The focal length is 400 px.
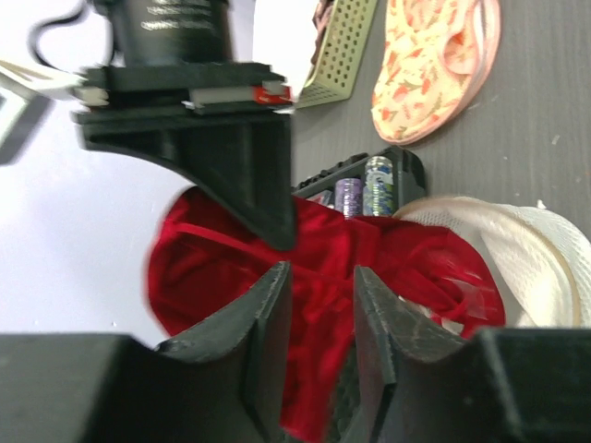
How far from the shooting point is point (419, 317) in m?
0.091

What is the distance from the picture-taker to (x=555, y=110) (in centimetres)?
36.9

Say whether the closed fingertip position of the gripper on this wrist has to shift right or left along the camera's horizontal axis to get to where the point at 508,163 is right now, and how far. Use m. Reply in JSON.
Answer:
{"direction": "right", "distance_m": 0.212}

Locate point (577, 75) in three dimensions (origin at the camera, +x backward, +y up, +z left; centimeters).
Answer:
(-35.9, 14.0, -27.0)

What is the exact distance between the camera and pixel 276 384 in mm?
103

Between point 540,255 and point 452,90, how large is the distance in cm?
25.3

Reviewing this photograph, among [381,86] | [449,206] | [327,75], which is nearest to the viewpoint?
[449,206]

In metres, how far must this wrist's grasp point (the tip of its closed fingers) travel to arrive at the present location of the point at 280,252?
0.083

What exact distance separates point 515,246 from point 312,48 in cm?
47.0

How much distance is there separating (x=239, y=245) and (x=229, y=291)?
0.98 inches

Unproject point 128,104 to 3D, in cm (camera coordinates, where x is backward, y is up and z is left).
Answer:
(-18.7, 5.3, 7.5)

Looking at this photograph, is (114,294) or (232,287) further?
(114,294)

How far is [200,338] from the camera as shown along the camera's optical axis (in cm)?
7.8

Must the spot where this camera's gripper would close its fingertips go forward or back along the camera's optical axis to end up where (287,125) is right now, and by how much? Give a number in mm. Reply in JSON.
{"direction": "forward", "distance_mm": 68}

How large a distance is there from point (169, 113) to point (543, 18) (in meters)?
0.421

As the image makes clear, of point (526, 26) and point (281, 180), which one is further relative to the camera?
point (526, 26)

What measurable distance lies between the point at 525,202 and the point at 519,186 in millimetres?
19

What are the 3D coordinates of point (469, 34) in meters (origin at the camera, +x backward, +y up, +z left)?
(-0.458, 0.222, -0.207)

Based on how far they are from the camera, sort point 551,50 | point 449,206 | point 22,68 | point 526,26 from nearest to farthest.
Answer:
point 22,68
point 449,206
point 551,50
point 526,26

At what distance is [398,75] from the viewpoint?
0.529m

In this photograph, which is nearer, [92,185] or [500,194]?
[500,194]

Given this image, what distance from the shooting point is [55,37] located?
66.0cm

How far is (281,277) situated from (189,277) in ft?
0.300

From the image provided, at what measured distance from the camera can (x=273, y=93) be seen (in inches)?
7.74

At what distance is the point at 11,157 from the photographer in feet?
0.648

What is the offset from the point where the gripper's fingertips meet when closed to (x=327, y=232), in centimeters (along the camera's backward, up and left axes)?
(-9.1, 1.2, -1.0)

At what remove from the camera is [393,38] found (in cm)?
58.7
